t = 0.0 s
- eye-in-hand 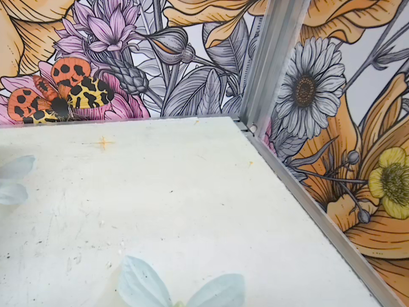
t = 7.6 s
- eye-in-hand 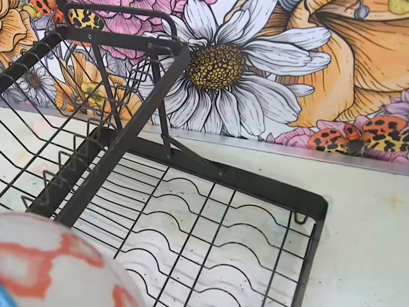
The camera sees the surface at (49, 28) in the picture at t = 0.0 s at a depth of 358 mm.
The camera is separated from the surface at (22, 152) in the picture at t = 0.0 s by 314 mm.
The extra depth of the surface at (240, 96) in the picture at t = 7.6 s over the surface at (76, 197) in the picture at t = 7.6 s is 348 mm.
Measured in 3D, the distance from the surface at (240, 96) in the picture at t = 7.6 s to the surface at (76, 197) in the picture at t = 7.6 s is 401 mm.
